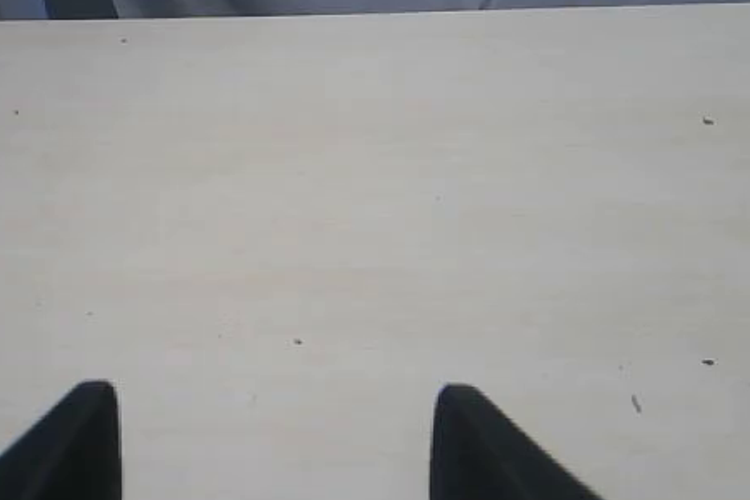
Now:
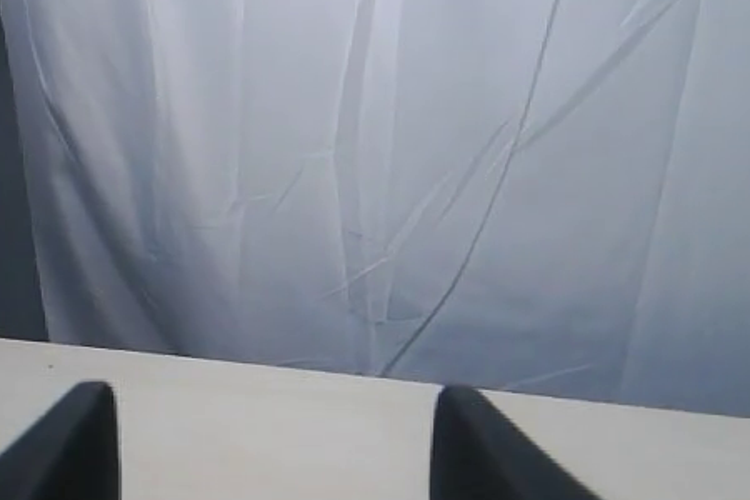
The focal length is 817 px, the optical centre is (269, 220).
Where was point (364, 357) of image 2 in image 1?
out of view
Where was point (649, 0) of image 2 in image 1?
out of view
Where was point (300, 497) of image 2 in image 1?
[397, 134]
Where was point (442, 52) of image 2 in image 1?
out of view
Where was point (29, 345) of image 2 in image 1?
[98, 25]
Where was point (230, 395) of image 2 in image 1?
[314, 48]
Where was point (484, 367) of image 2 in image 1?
out of view
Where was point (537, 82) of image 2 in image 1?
out of view
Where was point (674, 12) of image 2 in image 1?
out of view
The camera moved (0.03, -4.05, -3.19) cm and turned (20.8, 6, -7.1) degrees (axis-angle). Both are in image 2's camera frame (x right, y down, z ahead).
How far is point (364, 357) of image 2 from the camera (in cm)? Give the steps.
Match in image 1: out of view, so can't triangulate
Depth ≈ 83.0 cm
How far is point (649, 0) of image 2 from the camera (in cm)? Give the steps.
Match in image 1: out of view, so can't triangulate
Depth ≈ 73.6 cm
